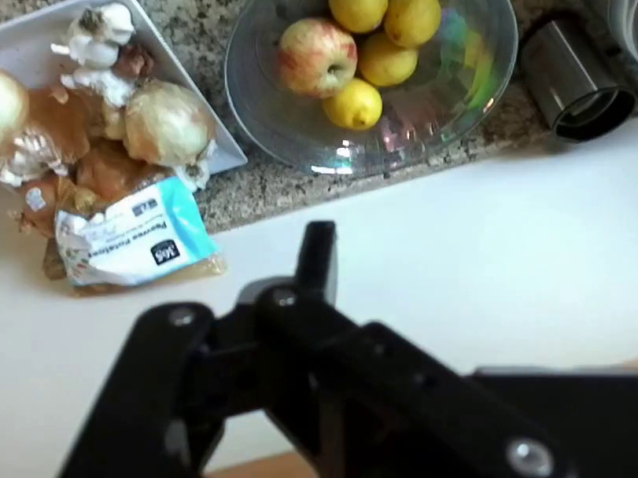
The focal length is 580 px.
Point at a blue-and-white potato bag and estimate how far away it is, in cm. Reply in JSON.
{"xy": [144, 239], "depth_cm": 64.5}
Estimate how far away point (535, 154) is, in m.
0.69
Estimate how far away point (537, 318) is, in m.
0.59
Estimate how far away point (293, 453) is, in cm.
24.6
